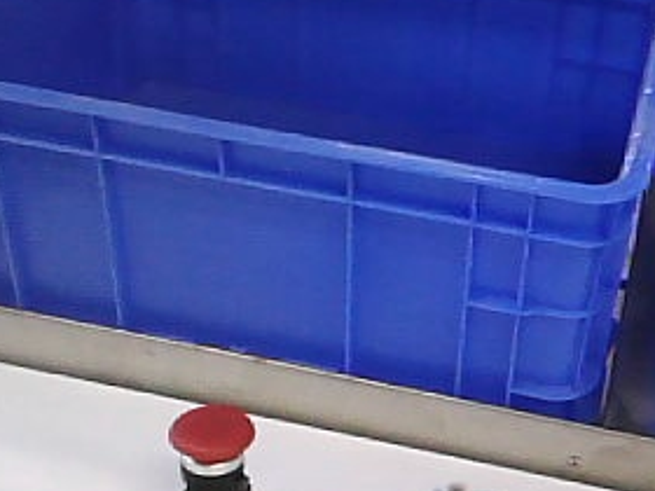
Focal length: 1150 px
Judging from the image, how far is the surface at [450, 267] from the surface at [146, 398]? Roughly 8 inches.
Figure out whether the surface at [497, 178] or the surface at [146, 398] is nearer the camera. Should be the surface at [497, 178].
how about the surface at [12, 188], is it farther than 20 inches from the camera yes
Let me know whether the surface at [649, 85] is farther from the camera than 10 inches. yes
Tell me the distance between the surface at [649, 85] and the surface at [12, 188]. Just about 14 inches.
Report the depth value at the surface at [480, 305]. Somewhere near 23 inches.
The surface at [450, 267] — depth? Looks like 23 inches.
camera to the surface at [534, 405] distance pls Somewhere near 24 inches.
